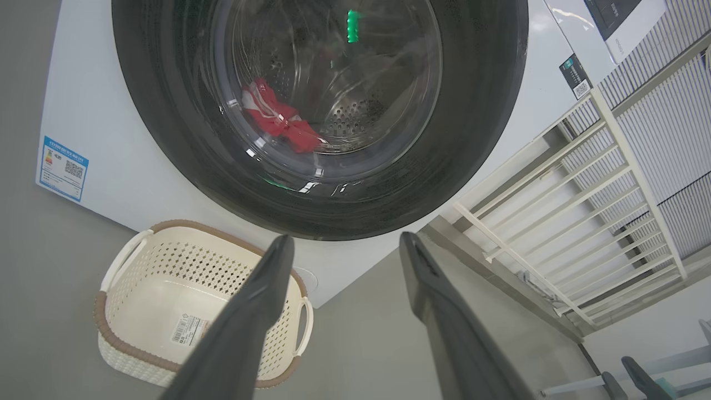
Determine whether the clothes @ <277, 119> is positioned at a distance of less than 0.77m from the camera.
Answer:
yes
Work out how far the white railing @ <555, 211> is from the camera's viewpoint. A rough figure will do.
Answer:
Roughly 1.66m from the viewpoint.
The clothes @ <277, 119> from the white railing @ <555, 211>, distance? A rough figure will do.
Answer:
Somewhere around 1.83m.
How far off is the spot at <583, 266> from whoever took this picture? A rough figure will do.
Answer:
Somewhere near 1.99m.
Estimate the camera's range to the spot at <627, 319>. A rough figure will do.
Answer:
Its depth is about 2.09m.
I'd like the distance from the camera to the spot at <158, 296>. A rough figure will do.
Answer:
0.48m from the camera.
